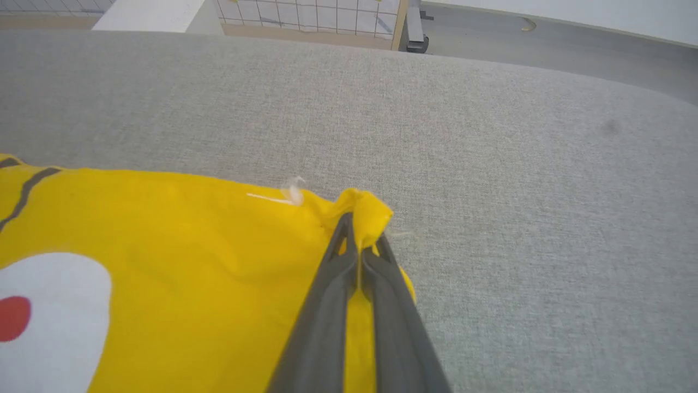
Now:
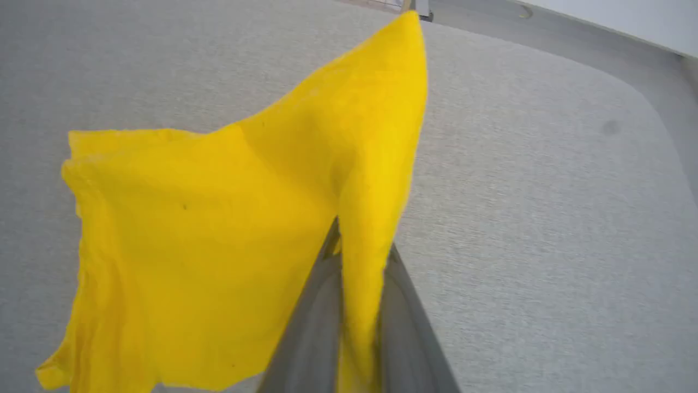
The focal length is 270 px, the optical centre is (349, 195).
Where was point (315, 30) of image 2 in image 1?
[282, 93]
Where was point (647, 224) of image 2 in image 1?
out of view
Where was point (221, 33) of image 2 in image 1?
[149, 114]
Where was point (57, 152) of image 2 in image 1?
out of view
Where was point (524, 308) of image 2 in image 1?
out of view
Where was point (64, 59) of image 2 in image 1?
out of view
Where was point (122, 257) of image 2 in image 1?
out of view
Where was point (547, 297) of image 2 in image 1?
out of view
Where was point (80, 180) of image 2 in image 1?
out of view
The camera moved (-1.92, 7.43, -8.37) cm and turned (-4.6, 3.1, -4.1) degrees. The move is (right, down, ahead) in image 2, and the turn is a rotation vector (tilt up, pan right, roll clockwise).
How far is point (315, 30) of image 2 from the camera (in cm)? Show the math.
In image 1: (282, 93)
Lens distortion: small
With the camera's turn undone = (282, 93) rotated by (4.6, -3.1, 4.1) degrees = (272, 60)
Disparity in x = 272 − 315 = -43 px
Pixels from centre = 272 − 349 = -77 px
Depth = (focal length × move right − pixels from centre × move ahead) / disparity = (270 × (-1.92) − (-77) × (-8.37)) / (-43) = (-518.4 − 644.49) / (-43) = -1162.89 / (-43) = 27.0 cm
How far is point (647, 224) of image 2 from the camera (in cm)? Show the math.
In image 1: out of view, so can't triangulate
Estimated depth ≈ 23.6 cm
